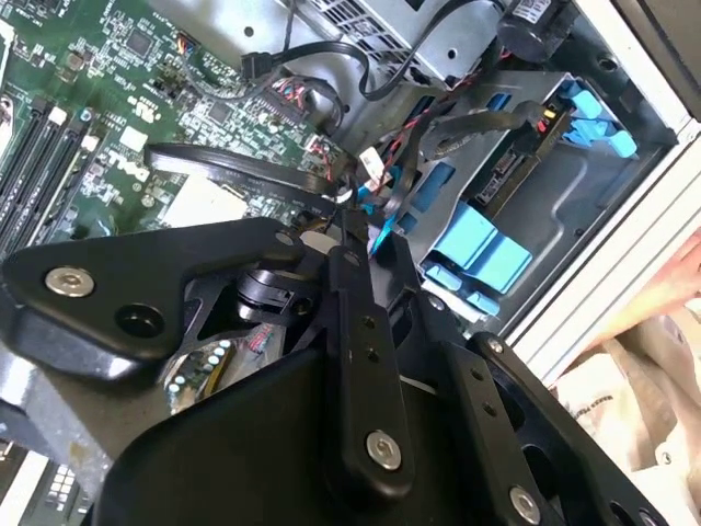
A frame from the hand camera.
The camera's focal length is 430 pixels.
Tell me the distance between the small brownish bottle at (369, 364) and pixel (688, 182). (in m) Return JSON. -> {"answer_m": null}
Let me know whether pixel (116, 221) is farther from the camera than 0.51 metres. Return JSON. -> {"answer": false}
